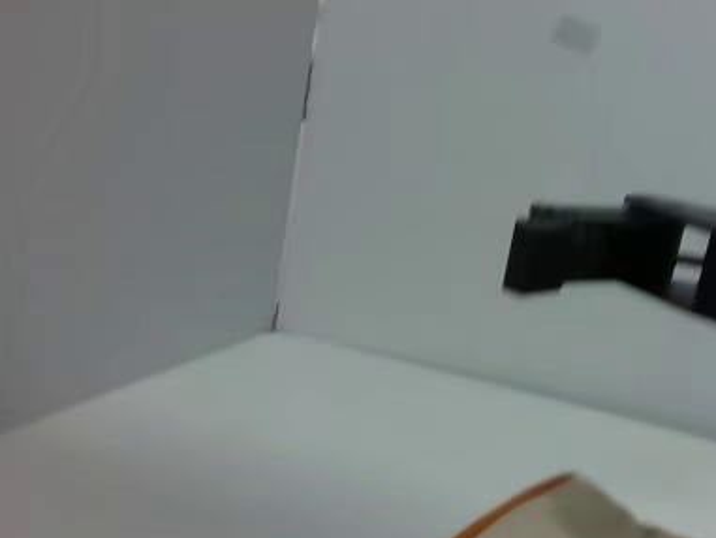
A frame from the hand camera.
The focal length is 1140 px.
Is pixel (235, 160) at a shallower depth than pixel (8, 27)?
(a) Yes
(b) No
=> b
